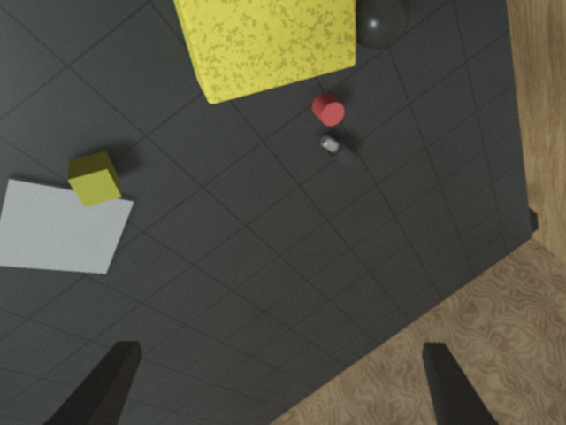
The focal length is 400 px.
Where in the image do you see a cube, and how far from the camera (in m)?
(94,179), 0.252 m

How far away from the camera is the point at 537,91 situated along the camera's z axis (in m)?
1.578

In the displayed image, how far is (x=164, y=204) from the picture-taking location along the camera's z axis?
30.6cm

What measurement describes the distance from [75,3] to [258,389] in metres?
0.471

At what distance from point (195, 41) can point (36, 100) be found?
100mm

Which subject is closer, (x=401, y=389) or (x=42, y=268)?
(x=42, y=268)

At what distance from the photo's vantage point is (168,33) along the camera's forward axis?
0.774ft

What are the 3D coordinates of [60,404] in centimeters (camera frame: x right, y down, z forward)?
(-21.3, 18.5, 40.8)

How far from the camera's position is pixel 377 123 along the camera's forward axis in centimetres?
32.8

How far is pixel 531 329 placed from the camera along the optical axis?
1.699 feet

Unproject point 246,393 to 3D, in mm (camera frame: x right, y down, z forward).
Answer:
(-47, 235, 529)

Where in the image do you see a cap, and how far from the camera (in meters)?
(327, 109), 0.283 meters

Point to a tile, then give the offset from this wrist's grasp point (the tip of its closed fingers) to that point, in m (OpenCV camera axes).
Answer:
(57,228), offset (-0.152, -0.036, 0.144)

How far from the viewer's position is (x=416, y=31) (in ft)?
0.942

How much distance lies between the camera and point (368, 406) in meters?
0.576

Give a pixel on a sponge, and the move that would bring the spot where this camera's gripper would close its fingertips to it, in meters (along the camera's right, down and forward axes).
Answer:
(265, 42), offset (-0.009, -0.139, 0.076)

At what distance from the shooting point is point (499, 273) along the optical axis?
57.9 cm

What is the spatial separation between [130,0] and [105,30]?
21mm

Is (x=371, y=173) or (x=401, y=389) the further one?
(x=401, y=389)

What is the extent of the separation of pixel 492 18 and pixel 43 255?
37.6cm

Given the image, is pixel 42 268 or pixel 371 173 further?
pixel 371 173
